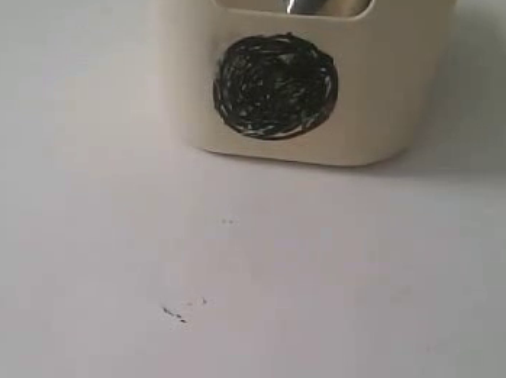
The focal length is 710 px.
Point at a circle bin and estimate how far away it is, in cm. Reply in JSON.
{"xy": [306, 99], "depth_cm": 38.4}
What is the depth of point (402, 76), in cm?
37.6
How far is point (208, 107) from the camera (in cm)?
40.2
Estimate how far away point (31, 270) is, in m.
0.355
